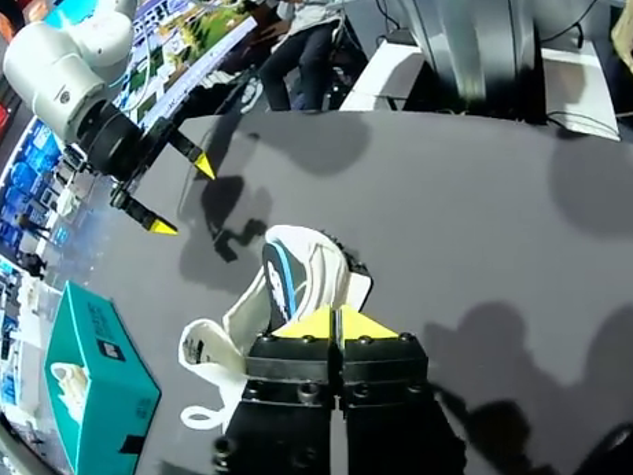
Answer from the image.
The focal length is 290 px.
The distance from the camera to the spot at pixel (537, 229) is 10 inches.
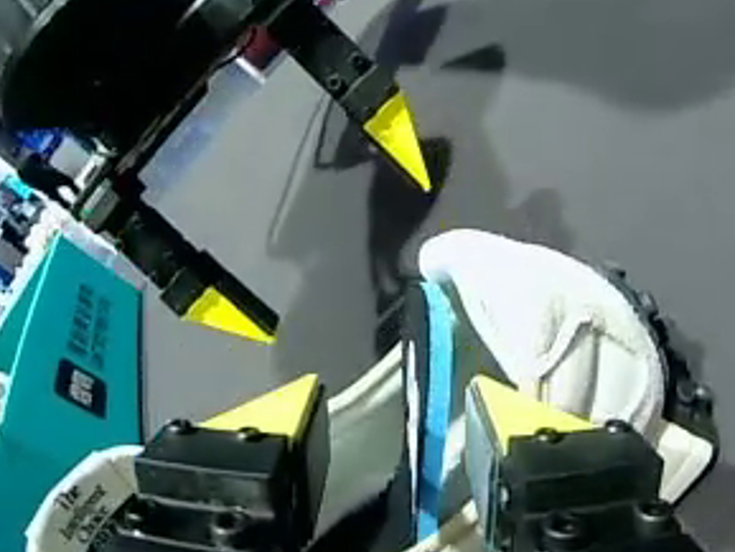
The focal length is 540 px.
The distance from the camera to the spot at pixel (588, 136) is 11 inches.
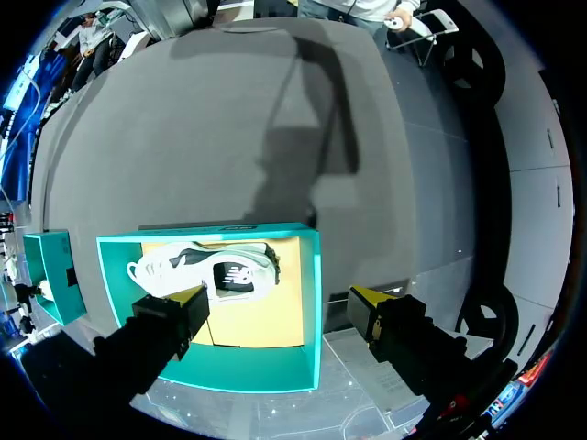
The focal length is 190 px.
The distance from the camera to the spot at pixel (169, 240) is 9 inches.
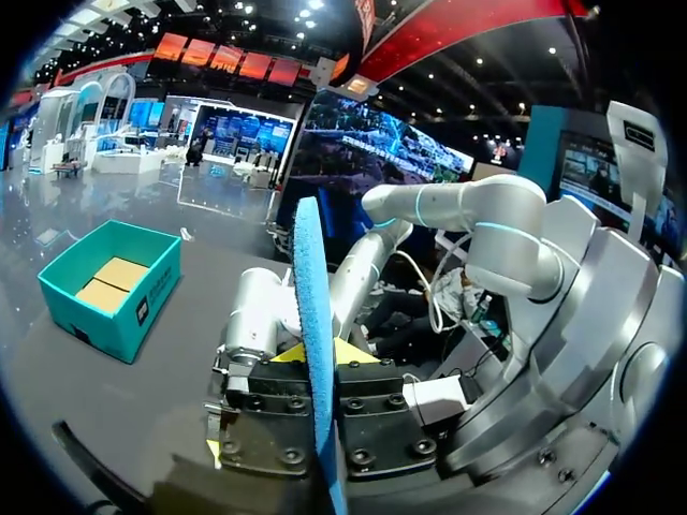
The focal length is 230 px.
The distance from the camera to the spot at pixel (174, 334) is 17 inches.
